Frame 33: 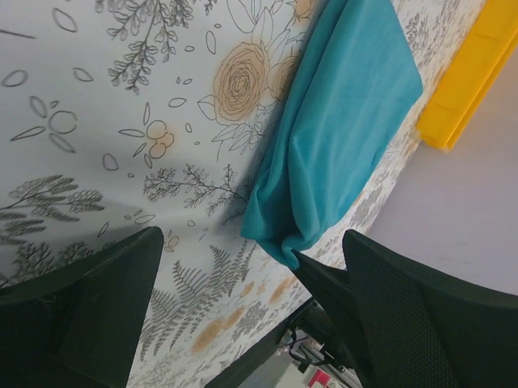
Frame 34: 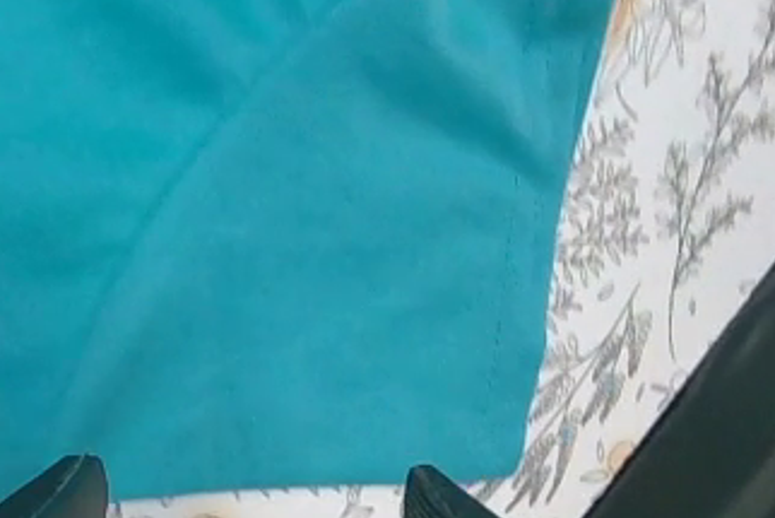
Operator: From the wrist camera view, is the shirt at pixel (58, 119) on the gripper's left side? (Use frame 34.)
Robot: yes
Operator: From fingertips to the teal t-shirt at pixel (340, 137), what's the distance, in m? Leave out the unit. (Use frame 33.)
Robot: 0.127
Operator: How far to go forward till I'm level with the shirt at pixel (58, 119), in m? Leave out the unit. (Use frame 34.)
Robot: 0.090
